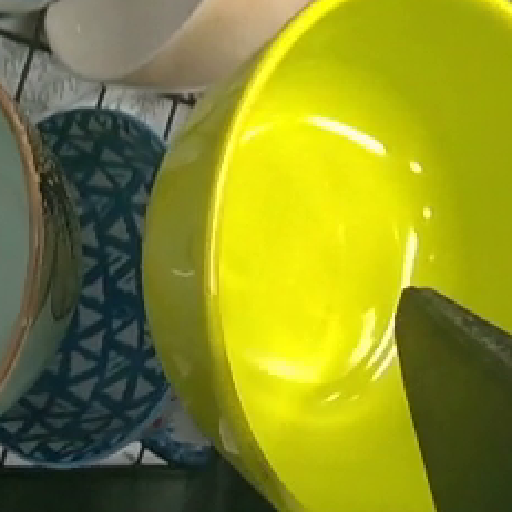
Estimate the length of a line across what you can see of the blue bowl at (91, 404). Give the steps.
Physical size ≈ 11.3 cm
Edge pixels: (69, 464), (126, 114)
Apparent size = √((126 − 69)² + (464 − 114)²) = 355 px
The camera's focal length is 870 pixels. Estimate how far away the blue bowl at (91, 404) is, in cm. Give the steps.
Distance from the camera = focal length × physical size / apparent size = 870 × 11.3 / 355 = 27.7 cm
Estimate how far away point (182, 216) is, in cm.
15.3
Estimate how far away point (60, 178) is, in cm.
23.5
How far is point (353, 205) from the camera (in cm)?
20.7
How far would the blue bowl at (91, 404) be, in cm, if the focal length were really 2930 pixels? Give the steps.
Distance from the camera = focal length × physical size / apparent size = 2930 × 11.3 / 355 = 93.3 cm
